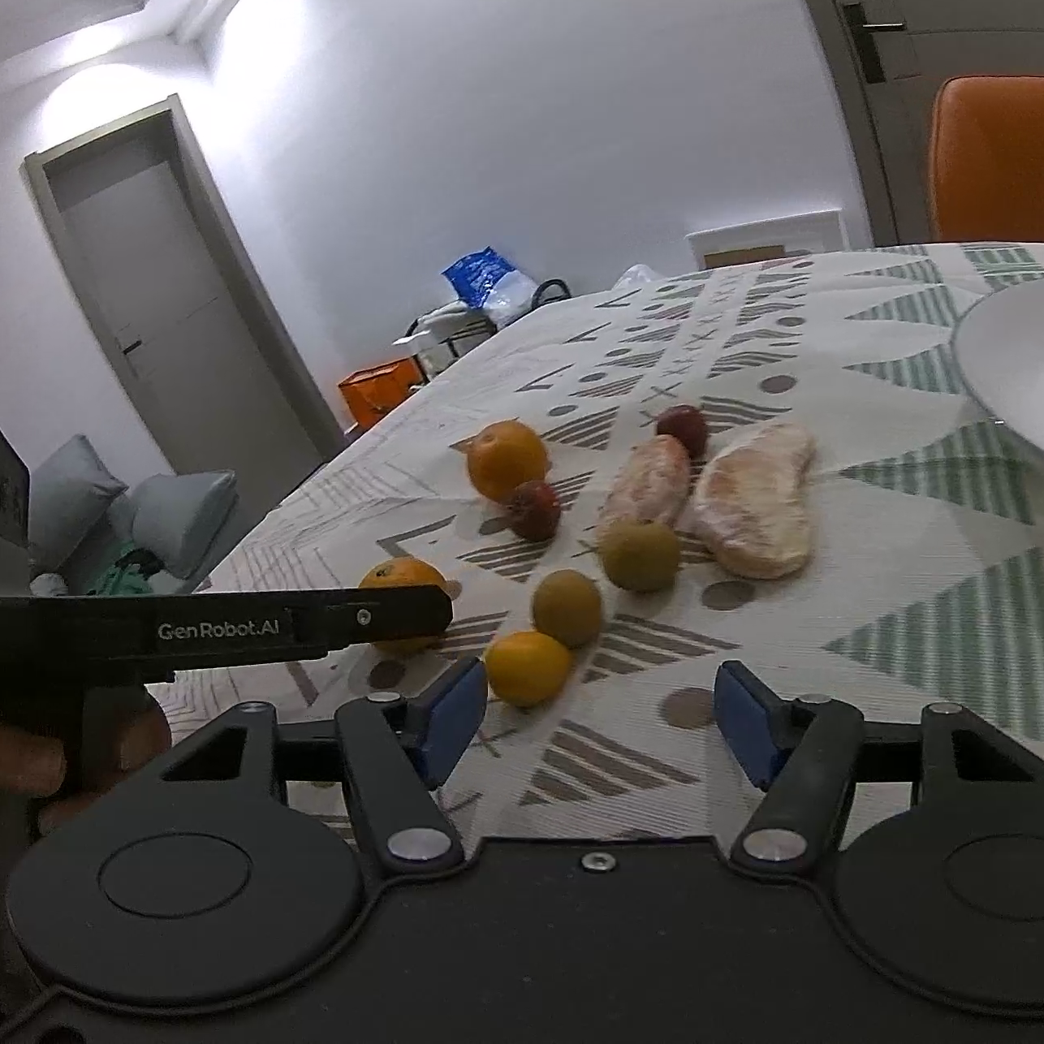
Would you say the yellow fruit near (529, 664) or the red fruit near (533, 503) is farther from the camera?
the red fruit
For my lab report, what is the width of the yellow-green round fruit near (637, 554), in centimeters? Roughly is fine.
3 cm
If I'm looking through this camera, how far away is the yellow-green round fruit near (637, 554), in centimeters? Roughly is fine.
21 cm
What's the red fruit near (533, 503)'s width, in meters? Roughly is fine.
0.02 m
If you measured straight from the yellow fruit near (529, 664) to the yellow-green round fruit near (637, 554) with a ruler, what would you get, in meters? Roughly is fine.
0.05 m
